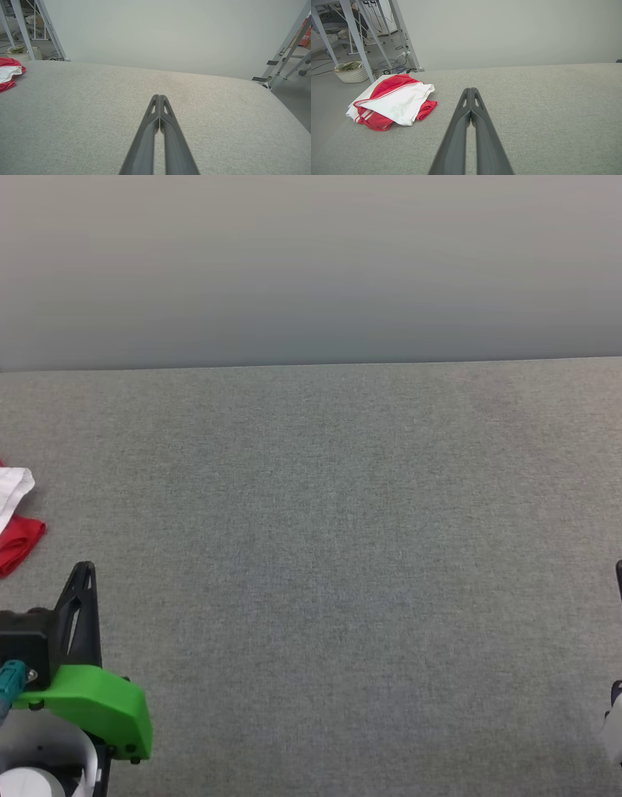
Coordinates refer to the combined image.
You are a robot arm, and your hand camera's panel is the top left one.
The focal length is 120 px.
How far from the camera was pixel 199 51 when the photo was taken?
0.572 metres

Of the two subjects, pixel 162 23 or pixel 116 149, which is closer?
pixel 116 149

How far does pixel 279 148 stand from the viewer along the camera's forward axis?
0.226m

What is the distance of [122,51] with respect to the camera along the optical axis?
26.51 inches

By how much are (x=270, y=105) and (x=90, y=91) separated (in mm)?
511

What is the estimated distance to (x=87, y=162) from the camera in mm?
194

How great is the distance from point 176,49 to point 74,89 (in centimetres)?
46.7

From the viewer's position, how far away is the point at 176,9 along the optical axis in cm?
49.1

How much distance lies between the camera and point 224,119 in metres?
0.275

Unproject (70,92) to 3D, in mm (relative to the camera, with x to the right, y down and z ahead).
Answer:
(-235, 15, 325)

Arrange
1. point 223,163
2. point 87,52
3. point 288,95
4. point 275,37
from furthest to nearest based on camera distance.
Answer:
point 288,95 > point 87,52 > point 275,37 > point 223,163

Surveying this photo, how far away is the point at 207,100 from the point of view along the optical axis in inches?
12.86

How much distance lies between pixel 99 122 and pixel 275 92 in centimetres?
140.6

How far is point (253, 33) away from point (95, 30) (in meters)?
0.746

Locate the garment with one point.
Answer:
[8,73]

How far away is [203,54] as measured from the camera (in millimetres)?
578

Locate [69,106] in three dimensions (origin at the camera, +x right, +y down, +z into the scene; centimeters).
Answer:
(-20.9, 4.6, 28.7)

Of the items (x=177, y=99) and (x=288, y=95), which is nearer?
(x=177, y=99)
